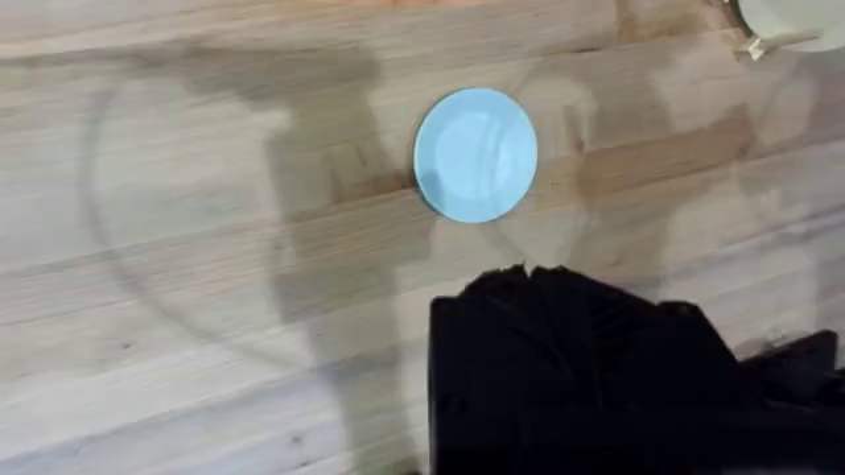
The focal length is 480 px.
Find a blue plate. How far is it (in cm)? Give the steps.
Position in the image: (477, 137)
Edges: (475, 89), (475, 222)
Size in pixels = 222 - 89 = 133 px
Actual size ≈ 11.4 cm
Depth = focal length × actual size / size in pixels = 480 × 11.4 / 133 = 41.1 cm
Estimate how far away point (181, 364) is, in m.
0.385
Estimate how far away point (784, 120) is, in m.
0.518
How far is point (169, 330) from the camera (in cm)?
37.7
